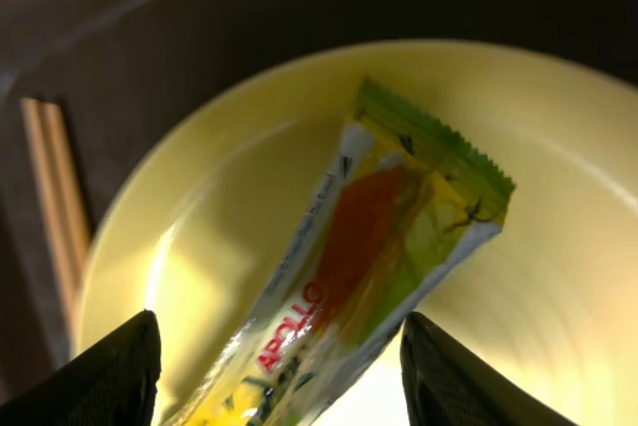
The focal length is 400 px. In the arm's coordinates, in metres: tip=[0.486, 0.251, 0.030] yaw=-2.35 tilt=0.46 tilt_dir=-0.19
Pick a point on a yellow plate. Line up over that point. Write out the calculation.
Yellow plate: at (556, 303)
Spot straight below the gripper: (290, 325)
Error right in the picture ≈ 0.069 m
Error up in the picture ≈ 0.007 m
Picture right, in the arm's axes = (cos(yaw), sin(yaw)) = (cos(-2.35), sin(-2.35)) = (-0.703, -0.711)
Picture up, in the arm's axes = (-sin(yaw), cos(yaw)) = (0.711, -0.703)
Move = error right * picture right + error up * picture up = 0.069 * (-0.703, -0.711) + 0.007 * (0.711, -0.703) = (-0.044, -0.054) m
Target = tip + move = (0.486, 0.251) + (-0.044, -0.054) = (0.442, 0.197) m
Length of the move = sqrt((-0.044)^2 + (-0.054)^2) = 0.070 m
Already lined up (within 0.02 m)? 0.070 >= 0.02, so no
